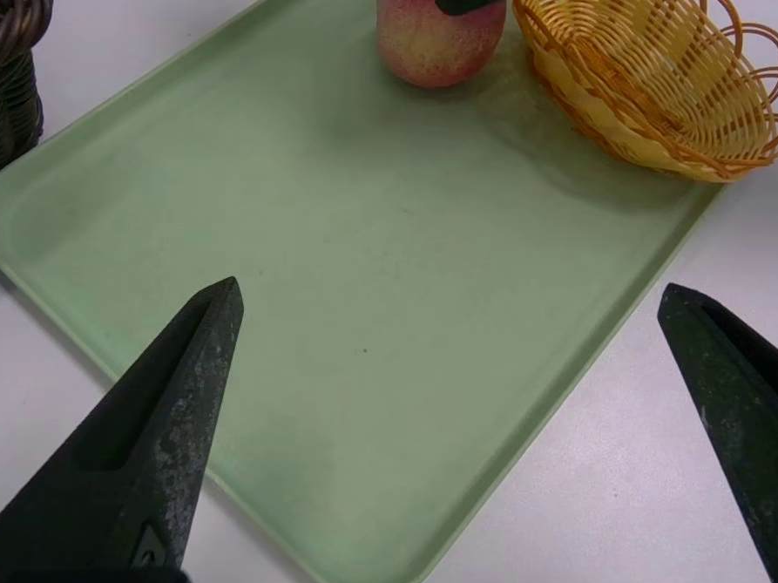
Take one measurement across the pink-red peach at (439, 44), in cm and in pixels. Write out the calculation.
True size ≈ 6.3 cm
Endpoints: (378, 44), (497, 44)
Size in the image = 497 − 378 = 119 px
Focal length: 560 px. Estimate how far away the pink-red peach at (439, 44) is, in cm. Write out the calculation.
Depth = focal length × true size ÷ size in the image = 560 × 6.3 ÷ 119 = 29.6 cm
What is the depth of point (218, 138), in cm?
29.7
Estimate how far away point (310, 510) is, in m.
0.246
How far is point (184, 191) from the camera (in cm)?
28.5
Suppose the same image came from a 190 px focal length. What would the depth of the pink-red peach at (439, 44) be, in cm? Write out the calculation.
Depth = focal length × true size ÷ size in the image = 190 × 6.3 ÷ 119 = 10.1 cm
